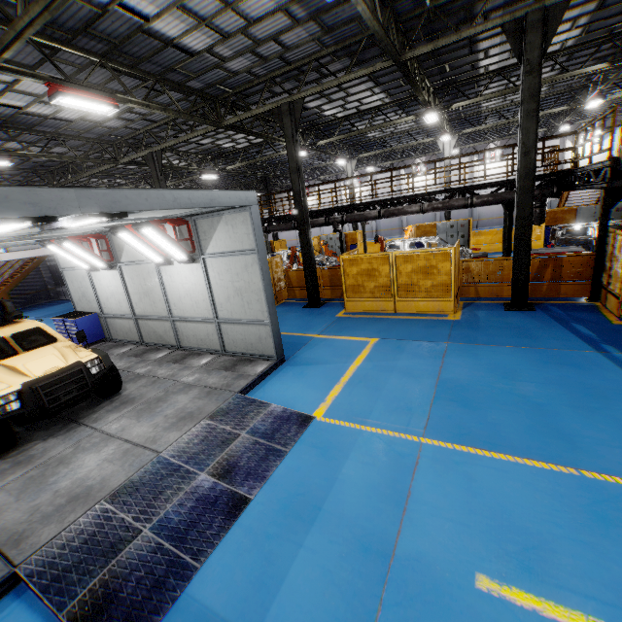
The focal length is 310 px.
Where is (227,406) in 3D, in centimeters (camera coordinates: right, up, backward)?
(-175, -202, -656)

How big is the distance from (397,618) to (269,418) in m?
3.67

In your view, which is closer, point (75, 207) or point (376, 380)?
point (75, 207)

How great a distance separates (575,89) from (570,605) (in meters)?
27.2

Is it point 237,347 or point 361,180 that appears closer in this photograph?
point 237,347

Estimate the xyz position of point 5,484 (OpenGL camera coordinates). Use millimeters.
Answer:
(-5075, -2881, -5164)

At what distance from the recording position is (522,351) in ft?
24.6

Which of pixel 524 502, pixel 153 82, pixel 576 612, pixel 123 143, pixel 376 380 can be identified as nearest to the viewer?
pixel 576 612

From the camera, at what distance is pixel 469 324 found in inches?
375

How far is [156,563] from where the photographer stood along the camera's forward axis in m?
3.71

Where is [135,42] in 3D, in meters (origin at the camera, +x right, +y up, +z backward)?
(-5.01, 7.67, -8.88)

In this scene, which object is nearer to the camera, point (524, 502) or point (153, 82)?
point (524, 502)

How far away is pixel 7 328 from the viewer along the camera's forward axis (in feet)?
23.1

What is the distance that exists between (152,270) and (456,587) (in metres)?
10.2

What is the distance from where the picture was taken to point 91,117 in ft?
44.1

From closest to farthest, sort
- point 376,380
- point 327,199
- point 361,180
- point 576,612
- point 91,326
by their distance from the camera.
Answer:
point 576,612
point 376,380
point 91,326
point 361,180
point 327,199

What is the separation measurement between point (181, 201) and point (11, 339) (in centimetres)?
515

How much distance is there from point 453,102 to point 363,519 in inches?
883

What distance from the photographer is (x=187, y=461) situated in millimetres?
5195

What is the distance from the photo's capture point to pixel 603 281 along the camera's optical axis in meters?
9.57

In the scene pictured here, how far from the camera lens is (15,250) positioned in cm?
1598

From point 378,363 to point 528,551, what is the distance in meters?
4.73

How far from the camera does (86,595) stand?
3.43 metres
